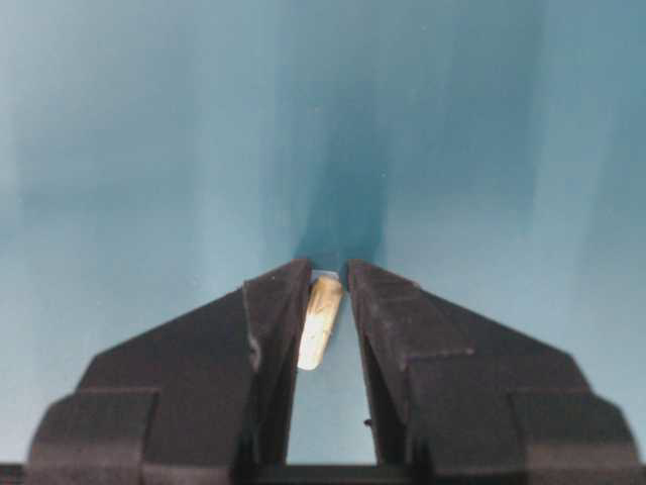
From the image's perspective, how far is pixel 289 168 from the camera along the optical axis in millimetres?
143

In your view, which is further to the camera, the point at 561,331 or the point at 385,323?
the point at 561,331

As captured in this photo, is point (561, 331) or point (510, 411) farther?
point (561, 331)

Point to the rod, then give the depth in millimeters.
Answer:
(320,321), 151 millimeters

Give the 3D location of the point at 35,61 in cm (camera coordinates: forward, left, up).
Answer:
(13.3, 5.8, 3.9)

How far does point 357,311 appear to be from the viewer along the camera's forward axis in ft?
0.462

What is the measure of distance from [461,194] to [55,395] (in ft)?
0.354

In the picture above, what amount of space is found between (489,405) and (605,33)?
0.095 meters

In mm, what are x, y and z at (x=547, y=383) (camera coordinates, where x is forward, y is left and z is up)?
(80, -28, -16)

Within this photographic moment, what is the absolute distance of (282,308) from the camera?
112 mm

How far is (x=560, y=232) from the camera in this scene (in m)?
0.150

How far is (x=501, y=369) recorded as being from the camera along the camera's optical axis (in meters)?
0.084

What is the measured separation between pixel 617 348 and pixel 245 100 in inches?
4.17

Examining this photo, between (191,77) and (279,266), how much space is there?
0.045m

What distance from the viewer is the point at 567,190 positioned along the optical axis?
0.482 ft

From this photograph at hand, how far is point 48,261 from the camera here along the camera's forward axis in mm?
147

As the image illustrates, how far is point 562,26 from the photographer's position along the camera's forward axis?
0.136 metres
